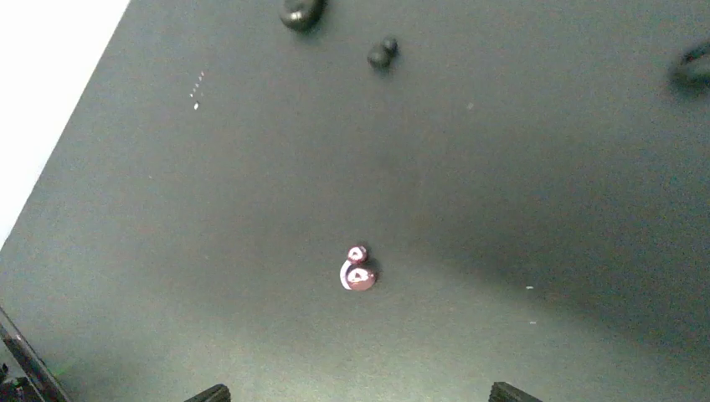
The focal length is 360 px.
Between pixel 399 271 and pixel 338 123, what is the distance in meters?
0.13

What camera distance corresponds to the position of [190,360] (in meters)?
0.29

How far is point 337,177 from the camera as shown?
0.904ft

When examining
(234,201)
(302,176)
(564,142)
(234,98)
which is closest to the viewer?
(564,142)

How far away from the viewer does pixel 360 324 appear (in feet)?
0.77

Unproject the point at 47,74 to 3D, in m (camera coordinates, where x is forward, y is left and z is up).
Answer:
(0.528, 0.447, 0.189)

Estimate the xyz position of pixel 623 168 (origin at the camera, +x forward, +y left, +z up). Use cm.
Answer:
(19.3, -14.6, 1.8)

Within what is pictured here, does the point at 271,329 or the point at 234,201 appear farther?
the point at 234,201

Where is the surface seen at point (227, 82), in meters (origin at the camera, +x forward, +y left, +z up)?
(0.372, 0.127, 0.123)

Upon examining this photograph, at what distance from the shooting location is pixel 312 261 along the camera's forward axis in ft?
0.87

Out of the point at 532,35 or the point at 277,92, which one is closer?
the point at 532,35

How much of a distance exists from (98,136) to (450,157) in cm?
45.9

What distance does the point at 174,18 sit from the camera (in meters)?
0.47

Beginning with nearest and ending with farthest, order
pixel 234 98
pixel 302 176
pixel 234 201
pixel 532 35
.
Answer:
pixel 532 35 < pixel 302 176 < pixel 234 201 < pixel 234 98

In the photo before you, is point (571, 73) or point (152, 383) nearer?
point (571, 73)

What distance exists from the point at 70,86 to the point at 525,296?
0.68 metres

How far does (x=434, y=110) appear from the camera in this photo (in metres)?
0.26

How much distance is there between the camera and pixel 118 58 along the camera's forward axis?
507 mm

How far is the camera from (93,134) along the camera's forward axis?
475 mm

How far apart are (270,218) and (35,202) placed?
0.42 m

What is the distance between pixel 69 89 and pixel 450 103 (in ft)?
1.95

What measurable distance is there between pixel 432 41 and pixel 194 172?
248 mm

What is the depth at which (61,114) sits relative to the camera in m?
0.55
